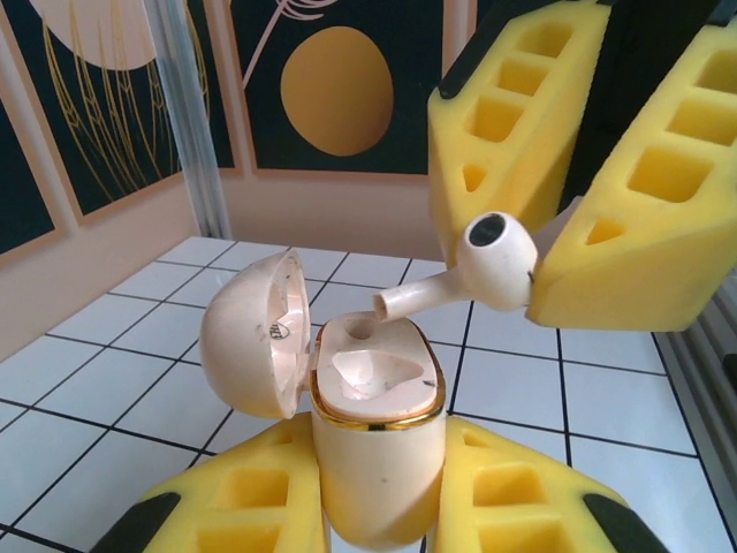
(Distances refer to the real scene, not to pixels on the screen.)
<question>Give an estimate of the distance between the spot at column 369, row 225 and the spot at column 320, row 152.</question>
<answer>13.9 cm</answer>
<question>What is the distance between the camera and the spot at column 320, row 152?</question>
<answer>72.4 cm</answer>
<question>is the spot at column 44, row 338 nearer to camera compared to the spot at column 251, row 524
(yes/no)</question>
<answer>no</answer>
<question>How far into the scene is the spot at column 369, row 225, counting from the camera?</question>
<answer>75.4 cm</answer>
